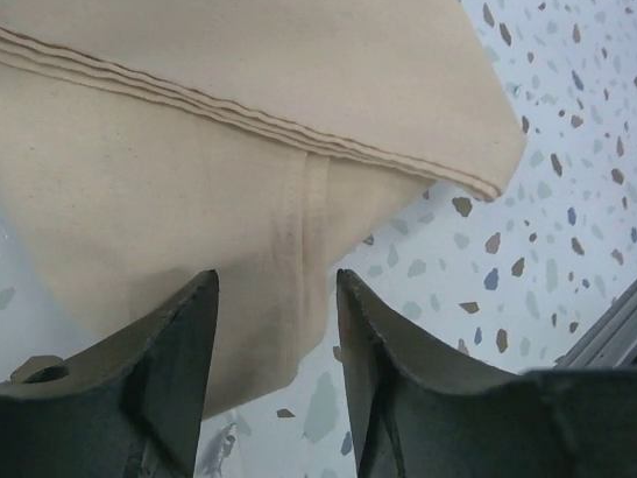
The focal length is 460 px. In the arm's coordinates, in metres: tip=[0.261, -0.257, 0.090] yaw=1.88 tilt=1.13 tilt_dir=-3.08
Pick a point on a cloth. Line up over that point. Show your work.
Cloth: at (181, 98)
Where the gripper would land: (247, 280)
Offset right in the picture ≈ -0.030 m
Offset up in the picture ≈ 0.065 m
Picture right, in the arm's axes = (cos(yaw), sin(yaw)) = (cos(1.88), sin(1.88)) = (-0.304, 0.953)
Picture up, in the arm's axes = (-sin(yaw), cos(yaw)) = (-0.953, -0.304)
Move = offset right · picture right + offset up · picture up = -0.030 · (-0.304, 0.953) + 0.065 · (-0.953, -0.304) = (-0.053, -0.048) m
Target = tip + move = (0.261, -0.257) + (-0.053, -0.048) = (0.208, -0.305) m
Distance to move = √((-0.053)² + (-0.048)²) = 0.072 m
Lined up already (within 0.02 m)? 0.072 ≥ 0.02, so no
